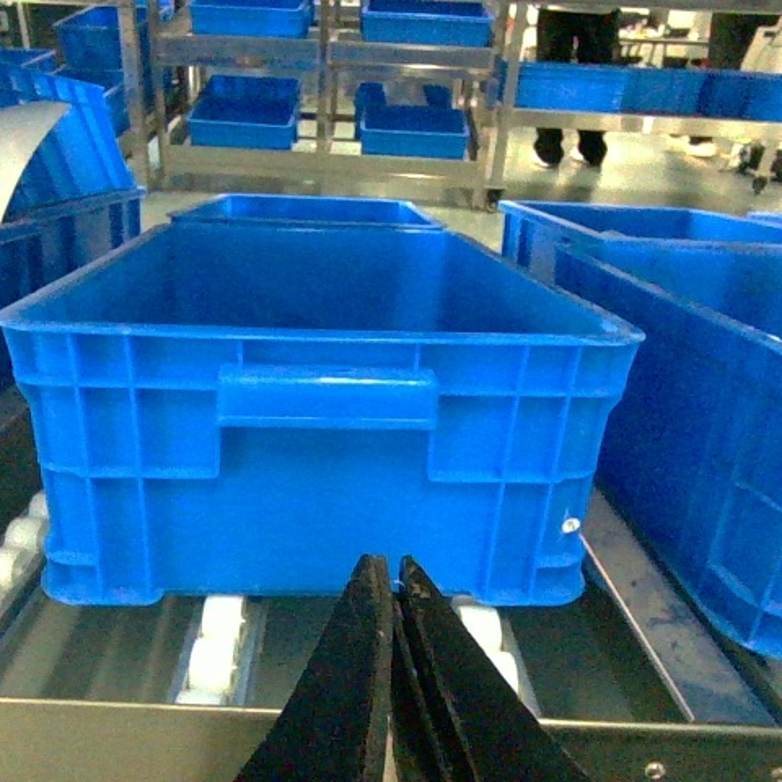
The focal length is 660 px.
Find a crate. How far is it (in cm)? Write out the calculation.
Location: (217, 378)
Edges: (33, 413), (606, 413)
Span in the image = 606 − 33 = 573 px
Actual span ≈ 28.9 cm
Depth = focal length × actual span / span in the image = 660 × 28.9 / 573 = 33.3 cm
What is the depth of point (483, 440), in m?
0.335
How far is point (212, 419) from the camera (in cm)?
32.2
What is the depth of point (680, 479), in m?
0.407
